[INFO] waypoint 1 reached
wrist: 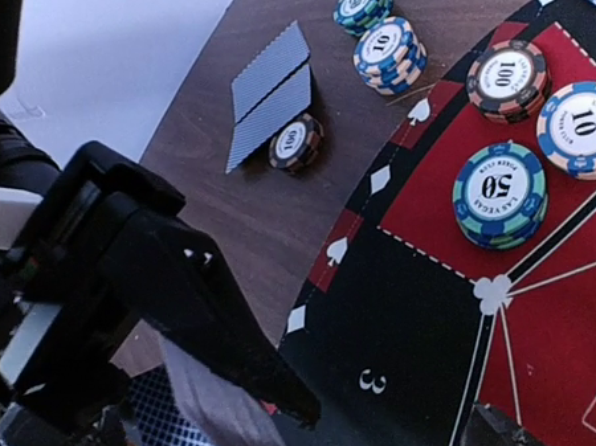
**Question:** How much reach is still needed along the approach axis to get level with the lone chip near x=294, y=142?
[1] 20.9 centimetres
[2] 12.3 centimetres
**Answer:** [1] 20.9 centimetres

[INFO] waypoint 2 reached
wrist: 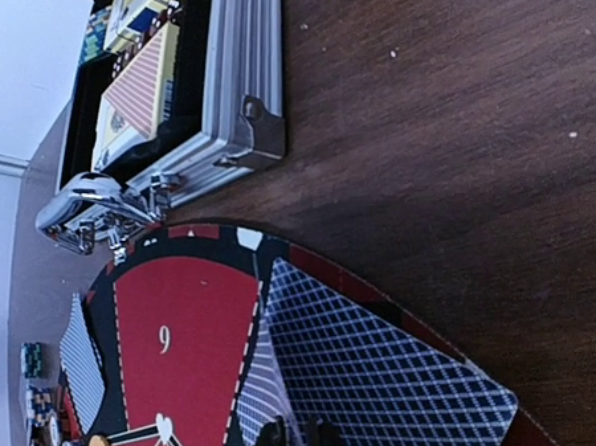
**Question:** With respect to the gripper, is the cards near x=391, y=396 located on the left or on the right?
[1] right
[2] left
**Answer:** [1] right

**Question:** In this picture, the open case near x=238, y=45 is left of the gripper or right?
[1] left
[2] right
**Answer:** [1] left

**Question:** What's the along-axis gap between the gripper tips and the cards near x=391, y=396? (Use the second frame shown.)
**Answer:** 1.2 centimetres

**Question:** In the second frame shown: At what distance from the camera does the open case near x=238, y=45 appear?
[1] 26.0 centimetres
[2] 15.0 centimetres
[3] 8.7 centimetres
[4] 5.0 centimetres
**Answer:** [2] 15.0 centimetres

